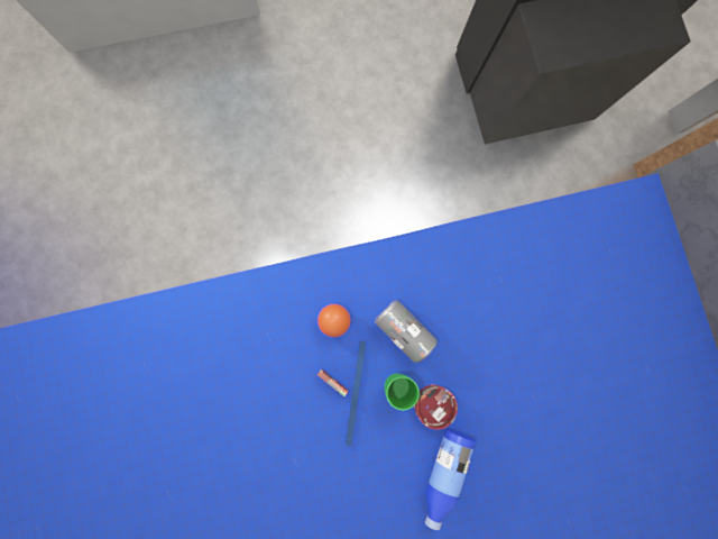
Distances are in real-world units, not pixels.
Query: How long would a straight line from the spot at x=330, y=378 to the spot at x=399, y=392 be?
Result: 15.1cm
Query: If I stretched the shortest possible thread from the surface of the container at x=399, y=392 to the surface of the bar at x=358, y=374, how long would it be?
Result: 5.0cm
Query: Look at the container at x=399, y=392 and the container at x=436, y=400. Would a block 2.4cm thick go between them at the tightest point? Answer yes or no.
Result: no
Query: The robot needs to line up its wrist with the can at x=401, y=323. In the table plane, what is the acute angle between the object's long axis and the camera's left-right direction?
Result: 45°
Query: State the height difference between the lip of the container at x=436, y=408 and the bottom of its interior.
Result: 2.9cm
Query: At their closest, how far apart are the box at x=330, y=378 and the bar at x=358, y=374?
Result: 1.1cm
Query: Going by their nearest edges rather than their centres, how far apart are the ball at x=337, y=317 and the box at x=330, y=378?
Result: 7.0cm
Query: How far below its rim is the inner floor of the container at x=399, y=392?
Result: 9.0cm
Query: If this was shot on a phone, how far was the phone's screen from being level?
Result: 7°
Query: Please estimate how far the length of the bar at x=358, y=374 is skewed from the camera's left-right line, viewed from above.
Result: 82°
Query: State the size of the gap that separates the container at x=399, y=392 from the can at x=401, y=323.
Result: 3.1cm
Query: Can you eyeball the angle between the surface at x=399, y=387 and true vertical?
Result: 89°
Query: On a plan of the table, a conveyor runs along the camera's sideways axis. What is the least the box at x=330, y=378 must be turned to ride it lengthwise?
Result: 38°
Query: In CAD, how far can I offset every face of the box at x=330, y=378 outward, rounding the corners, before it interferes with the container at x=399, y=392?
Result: 7.4cm
